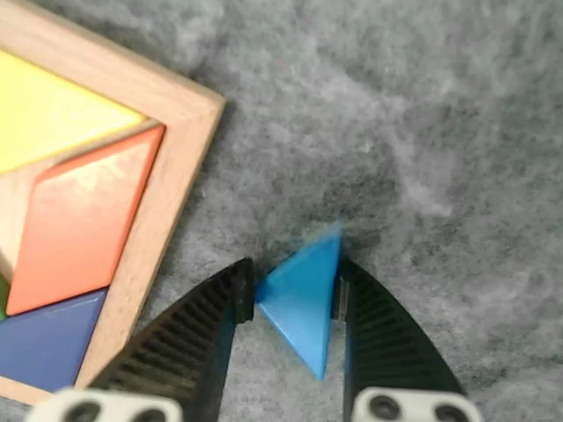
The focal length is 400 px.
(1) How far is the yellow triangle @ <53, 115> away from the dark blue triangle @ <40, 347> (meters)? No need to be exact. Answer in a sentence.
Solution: A straight line from the yellow triangle @ <53, 115> to the dark blue triangle @ <40, 347> would be 0.07 m long.
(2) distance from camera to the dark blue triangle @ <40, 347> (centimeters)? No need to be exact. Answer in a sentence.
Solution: Seen from the camera, the dark blue triangle @ <40, 347> lies at a depth of 12 cm.
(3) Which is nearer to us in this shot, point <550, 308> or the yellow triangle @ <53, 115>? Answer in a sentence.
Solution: Between point <550, 308> and the yellow triangle @ <53, 115>, the one more in the foreground is the yellow triangle @ <53, 115>.
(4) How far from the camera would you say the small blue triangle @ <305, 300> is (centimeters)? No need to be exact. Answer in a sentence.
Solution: The depth of the small blue triangle @ <305, 300> is 11 cm.
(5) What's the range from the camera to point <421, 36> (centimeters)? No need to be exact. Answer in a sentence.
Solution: Point <421, 36> appears at a camera distance of 9 cm.
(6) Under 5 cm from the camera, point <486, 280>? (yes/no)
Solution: No.
